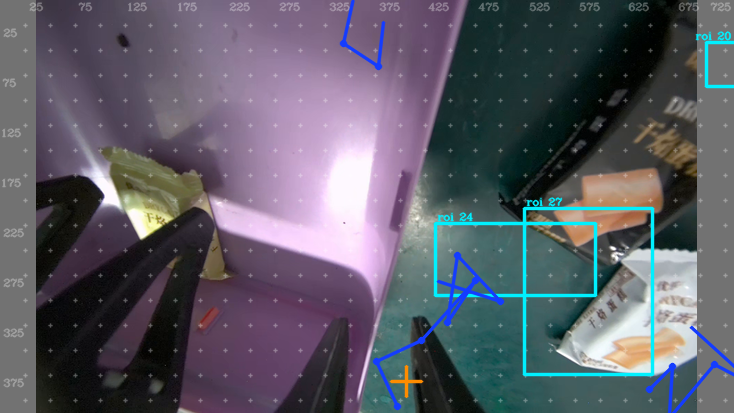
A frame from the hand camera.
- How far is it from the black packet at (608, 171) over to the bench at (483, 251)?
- Approximately 6.0 centimetres
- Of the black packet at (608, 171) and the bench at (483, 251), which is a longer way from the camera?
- The bench
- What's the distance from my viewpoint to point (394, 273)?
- Approximately 14.5 centimetres
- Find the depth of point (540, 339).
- Approximately 14.6 centimetres
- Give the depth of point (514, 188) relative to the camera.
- Approximately 10.5 centimetres
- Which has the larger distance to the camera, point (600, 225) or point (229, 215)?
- Point (229, 215)
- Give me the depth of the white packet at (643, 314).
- Approximately 10.1 centimetres
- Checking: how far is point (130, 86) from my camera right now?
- Approximately 11.7 centimetres
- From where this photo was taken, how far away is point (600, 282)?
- Approximately 11.8 centimetres
